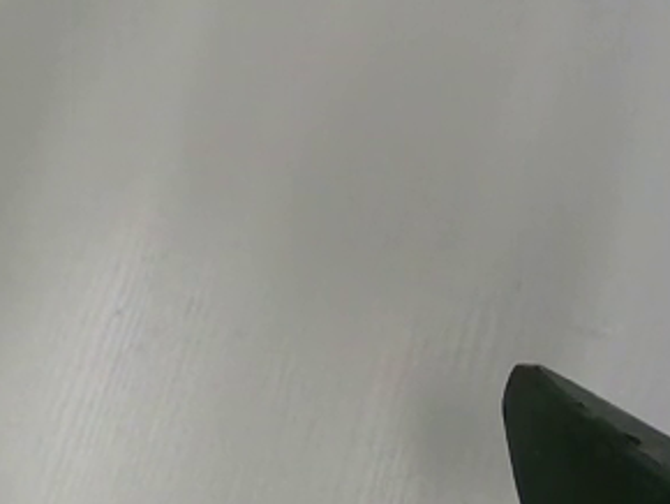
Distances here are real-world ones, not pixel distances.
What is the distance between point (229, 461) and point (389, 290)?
0.285 ft

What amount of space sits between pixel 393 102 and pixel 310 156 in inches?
1.43

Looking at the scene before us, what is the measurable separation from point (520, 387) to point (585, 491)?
3.0 cm

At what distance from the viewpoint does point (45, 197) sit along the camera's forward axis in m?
0.373

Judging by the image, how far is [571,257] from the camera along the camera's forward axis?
1.024ft

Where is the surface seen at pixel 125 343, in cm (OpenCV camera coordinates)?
(-8.3, 3.6, 35.3)

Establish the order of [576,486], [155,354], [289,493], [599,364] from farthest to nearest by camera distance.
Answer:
[155,354] > [289,493] > [599,364] > [576,486]

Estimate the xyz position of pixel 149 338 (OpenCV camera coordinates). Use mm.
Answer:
(-73, 34, 351)

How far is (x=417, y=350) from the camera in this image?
322 millimetres

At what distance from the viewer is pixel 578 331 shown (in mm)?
309

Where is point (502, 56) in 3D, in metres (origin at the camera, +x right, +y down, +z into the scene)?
(0.059, -0.069, 0.328)

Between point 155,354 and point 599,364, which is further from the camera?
point 155,354

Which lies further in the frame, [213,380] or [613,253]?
[213,380]

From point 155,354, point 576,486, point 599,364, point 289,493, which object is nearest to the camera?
point 576,486

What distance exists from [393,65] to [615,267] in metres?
0.107

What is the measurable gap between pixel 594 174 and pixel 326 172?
94 millimetres

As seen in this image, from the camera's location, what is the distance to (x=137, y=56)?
37.0cm

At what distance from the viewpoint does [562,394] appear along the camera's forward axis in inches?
5.10

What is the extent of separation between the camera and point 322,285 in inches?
13.18

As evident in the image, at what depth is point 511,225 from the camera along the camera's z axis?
319mm

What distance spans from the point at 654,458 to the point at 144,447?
0.883 feet

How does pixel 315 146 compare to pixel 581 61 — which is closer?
pixel 581 61

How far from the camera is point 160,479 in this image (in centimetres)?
34.1
